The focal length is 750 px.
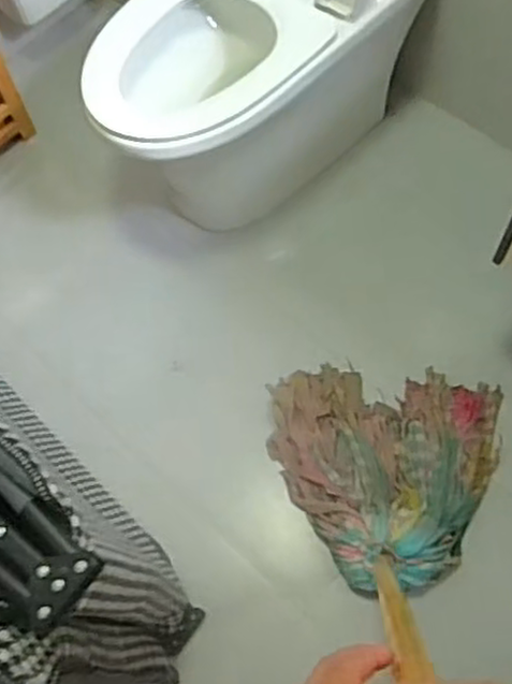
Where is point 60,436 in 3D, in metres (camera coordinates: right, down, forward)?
(-0.388, 0.184, 1.489)

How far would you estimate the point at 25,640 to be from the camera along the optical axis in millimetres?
721

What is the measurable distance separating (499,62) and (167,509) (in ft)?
3.59

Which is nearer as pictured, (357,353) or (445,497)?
(445,497)

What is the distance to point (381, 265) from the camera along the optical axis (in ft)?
5.06

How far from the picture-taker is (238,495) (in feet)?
4.58

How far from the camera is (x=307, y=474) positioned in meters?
1.37

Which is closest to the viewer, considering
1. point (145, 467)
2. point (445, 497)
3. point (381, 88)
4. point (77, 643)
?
point (77, 643)

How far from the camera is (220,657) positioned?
130.7cm

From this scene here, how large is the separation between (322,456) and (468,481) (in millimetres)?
260

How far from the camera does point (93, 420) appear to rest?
4.968 ft

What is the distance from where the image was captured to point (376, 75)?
1569 millimetres

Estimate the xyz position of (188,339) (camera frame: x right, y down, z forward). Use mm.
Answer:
(-144, -7, 1575)

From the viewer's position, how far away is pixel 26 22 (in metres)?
1.76

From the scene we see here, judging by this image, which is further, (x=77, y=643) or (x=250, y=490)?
(x=250, y=490)

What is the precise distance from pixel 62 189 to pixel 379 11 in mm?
827

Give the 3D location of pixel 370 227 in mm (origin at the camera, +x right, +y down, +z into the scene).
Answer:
(239, -244, 1582)

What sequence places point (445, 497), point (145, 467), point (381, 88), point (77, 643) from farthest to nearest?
point (381, 88) → point (145, 467) → point (445, 497) → point (77, 643)

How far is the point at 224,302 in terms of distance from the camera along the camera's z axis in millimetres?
1608

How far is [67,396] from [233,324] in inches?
14.68

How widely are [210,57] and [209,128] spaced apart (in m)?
0.23

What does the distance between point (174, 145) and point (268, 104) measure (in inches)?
7.62
